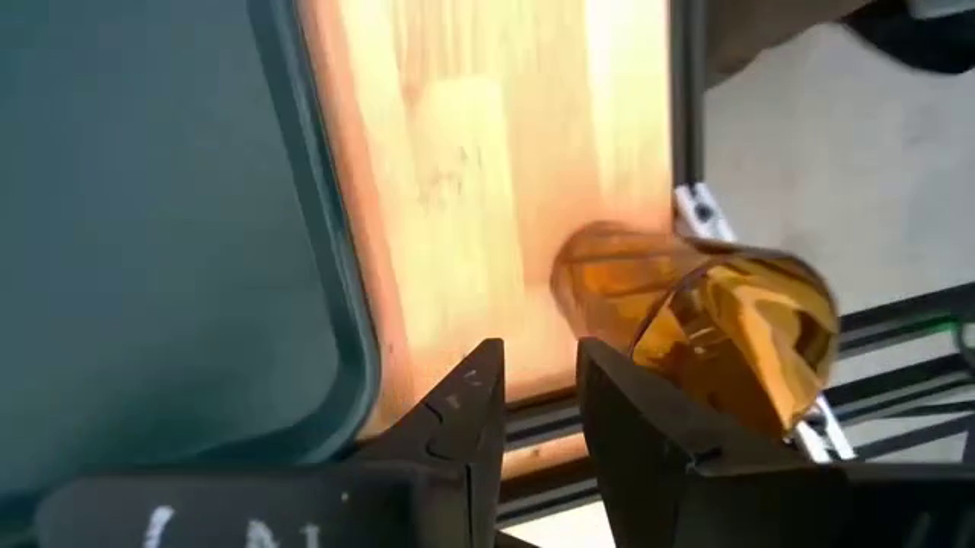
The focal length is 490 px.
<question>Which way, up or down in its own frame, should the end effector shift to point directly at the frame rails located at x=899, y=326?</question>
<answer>down</answer>
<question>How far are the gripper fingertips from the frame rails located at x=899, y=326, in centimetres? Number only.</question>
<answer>38</answer>
